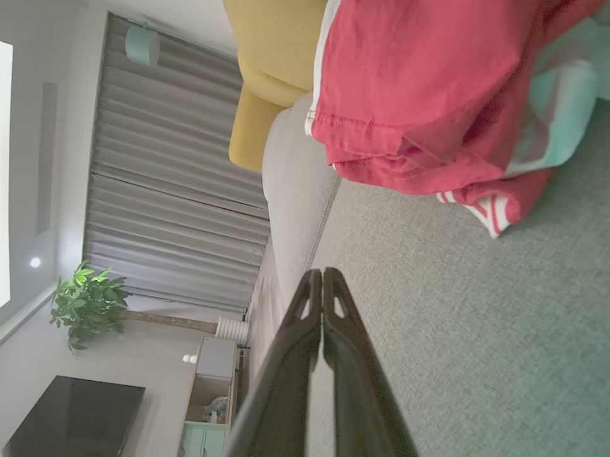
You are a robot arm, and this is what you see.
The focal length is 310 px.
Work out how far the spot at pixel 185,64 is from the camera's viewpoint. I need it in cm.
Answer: Estimated at 330.3cm.
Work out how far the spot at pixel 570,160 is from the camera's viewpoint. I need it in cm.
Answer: Estimated at 12.1cm.
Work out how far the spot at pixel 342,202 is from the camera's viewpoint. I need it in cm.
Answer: Estimated at 37.5cm.
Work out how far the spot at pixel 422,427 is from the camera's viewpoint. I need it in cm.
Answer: Estimated at 15.2cm.
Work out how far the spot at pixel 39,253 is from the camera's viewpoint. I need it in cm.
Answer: Estimated at 331.0cm.
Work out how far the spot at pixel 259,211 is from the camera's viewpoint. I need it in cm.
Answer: Estimated at 385.3cm.
